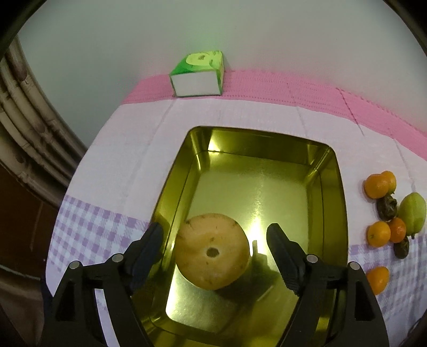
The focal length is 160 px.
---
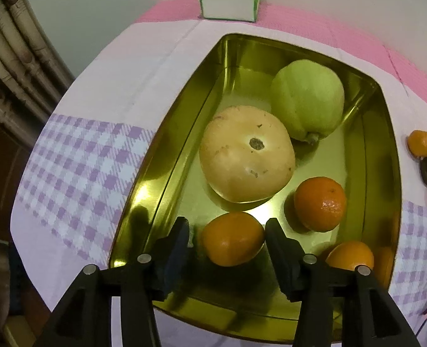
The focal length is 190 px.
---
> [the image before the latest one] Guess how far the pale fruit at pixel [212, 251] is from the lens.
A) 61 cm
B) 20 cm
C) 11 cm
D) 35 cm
C
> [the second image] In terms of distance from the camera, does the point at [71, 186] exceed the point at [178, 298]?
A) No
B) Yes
B
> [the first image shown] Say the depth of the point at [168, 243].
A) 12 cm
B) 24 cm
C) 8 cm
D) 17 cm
D
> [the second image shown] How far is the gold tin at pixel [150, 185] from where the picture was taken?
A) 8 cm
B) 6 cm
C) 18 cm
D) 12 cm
D
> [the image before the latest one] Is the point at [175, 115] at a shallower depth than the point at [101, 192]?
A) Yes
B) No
B
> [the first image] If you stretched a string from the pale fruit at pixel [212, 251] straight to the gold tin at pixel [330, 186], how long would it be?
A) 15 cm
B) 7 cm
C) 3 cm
A
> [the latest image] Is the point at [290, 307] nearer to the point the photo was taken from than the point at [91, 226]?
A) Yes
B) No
A
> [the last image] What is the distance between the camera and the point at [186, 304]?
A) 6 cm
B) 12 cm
B
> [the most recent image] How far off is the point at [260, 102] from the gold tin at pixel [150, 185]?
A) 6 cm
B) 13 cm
B
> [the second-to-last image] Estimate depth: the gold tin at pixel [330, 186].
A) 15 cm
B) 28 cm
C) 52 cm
A
